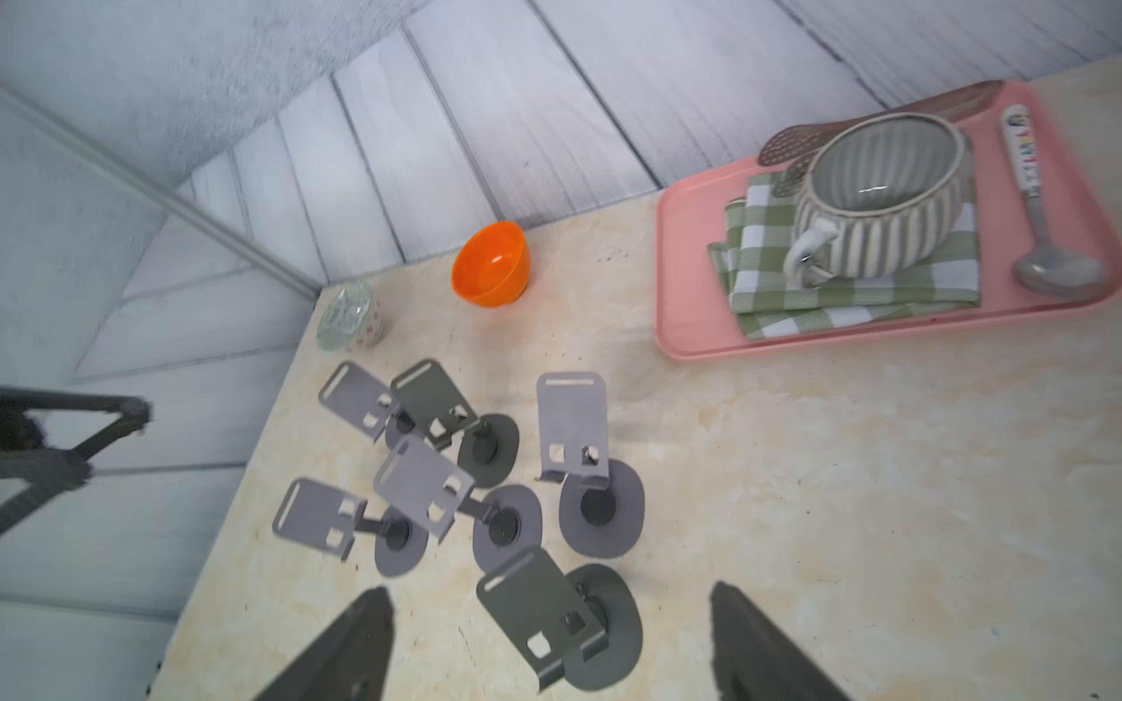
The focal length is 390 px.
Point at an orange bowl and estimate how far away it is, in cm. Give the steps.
Pixel: (493, 263)
Endpoints: (491, 225), (491, 308)
Size in pixels = 308 - 225 = 83 px
Real size: about 11.0 cm
Distance from the camera = focal length * real size / size in pixels = 390 * 11.0 / 83 = 51.7 cm
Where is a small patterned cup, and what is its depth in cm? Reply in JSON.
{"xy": [352, 316], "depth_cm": 61.3}
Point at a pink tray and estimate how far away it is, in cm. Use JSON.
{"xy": [686, 272], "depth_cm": 41.6}
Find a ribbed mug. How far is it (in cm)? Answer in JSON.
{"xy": [881, 200], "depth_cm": 28.2}
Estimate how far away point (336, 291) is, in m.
0.768
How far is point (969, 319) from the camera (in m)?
0.278
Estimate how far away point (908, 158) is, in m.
0.275
